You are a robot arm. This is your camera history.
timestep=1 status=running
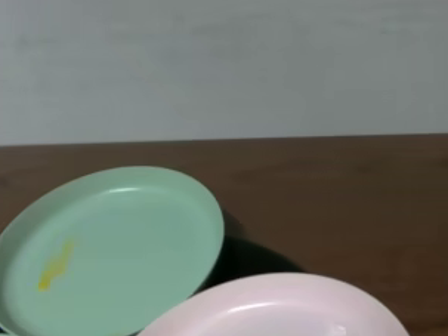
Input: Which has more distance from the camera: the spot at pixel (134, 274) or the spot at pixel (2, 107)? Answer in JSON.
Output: {"estimate": "spot at pixel (2, 107)"}
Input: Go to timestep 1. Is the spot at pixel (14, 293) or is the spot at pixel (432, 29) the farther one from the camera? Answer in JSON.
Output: {"estimate": "spot at pixel (432, 29)"}
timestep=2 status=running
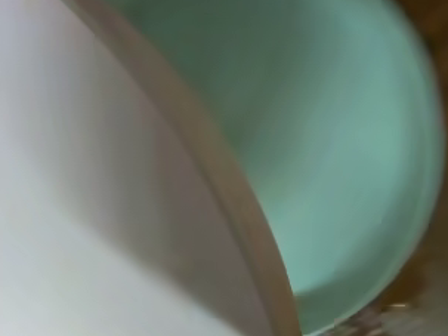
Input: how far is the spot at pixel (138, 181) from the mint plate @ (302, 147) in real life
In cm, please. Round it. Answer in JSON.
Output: {"estimate_cm": 13}
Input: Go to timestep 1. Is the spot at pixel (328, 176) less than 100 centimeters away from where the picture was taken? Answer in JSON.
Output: {"estimate": true}
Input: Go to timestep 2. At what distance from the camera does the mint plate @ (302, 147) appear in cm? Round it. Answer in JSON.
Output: {"estimate_cm": 22}
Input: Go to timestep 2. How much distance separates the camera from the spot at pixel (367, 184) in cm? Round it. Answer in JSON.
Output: {"estimate_cm": 22}
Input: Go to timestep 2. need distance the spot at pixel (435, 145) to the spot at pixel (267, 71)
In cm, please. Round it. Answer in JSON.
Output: {"estimate_cm": 8}
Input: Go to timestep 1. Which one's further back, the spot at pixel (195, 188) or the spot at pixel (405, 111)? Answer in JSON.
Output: {"estimate": "spot at pixel (405, 111)"}
